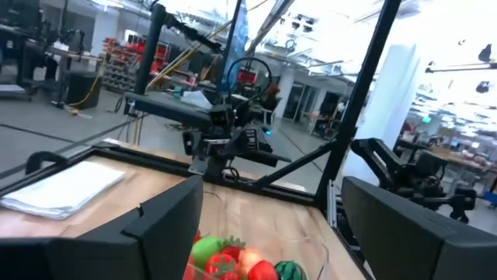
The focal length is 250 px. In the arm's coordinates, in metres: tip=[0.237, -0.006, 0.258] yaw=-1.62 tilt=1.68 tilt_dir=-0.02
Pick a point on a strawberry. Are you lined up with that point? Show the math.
Strawberry: at (234, 245)
Spot straight below the gripper: below the picture
Gap right in the picture ≈ 0.029 m
Gap up in the picture ≈ 0.293 m
Picture right, in the arm's axes = (cos(yaw), sin(yaw)) = (cos(-1.62), sin(-1.62)) = (-0.049, -0.999)
Picture up, in the arm's axes = (-sin(yaw), cos(yaw)) = (0.999, -0.049)
Move = gap right × picture right + gap up × picture up = 0.029 × (-0.049, -0.999) + 0.293 × (0.999, -0.049) = (0.291, -0.043) m
New position = tip + move = (0.237, -0.006) + (0.291, -0.043) = (0.528, -0.049) m
Distance to move = √(0.291² + (-0.043)²) = 0.294 m
Lined up (within 0.02 m)? 0.294 ≥ 0.02, so no
